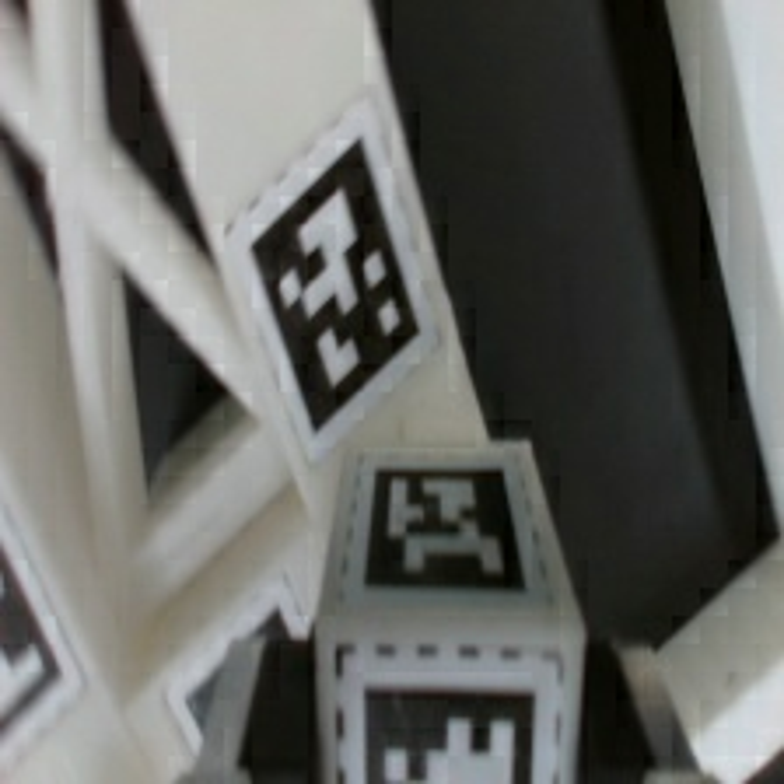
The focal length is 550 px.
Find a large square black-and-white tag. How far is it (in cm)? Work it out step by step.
Position in the image: (327, 260)
Endpoints: (252, 311), (414, 254)
Size in the image = sqrt((414 - 252)**2 + (311 - 254)**2) = 172 px
Actual size ~ 3.4 cm
Distance from the camera = focal length * actual size / size in the image = 550 * 3.4 / 172 = 10.9 cm
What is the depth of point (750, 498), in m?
0.211
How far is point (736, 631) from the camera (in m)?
0.206
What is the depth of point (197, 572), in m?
0.132
